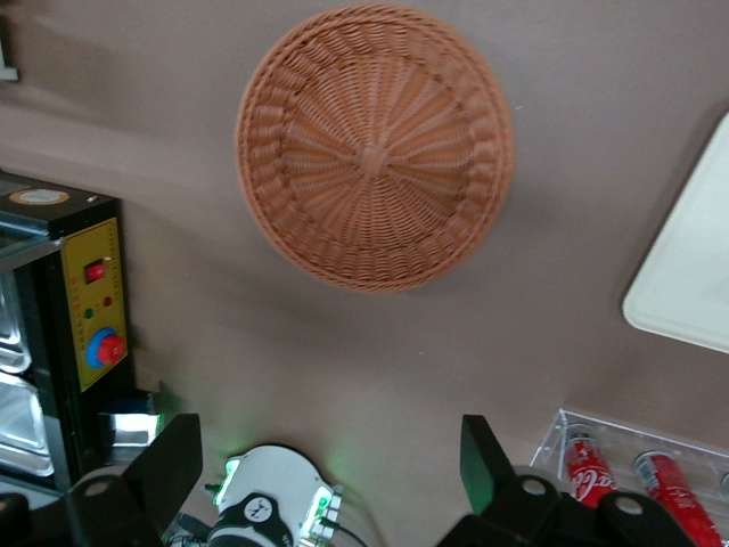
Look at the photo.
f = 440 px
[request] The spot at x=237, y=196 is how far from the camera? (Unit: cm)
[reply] 56.5 cm
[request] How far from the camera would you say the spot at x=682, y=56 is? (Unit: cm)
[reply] 42.3 cm
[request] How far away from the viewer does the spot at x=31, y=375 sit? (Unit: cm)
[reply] 60.0 cm
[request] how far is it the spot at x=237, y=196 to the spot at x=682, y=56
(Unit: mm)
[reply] 502 mm
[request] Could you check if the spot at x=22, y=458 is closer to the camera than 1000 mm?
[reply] yes
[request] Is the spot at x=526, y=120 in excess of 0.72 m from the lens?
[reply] no
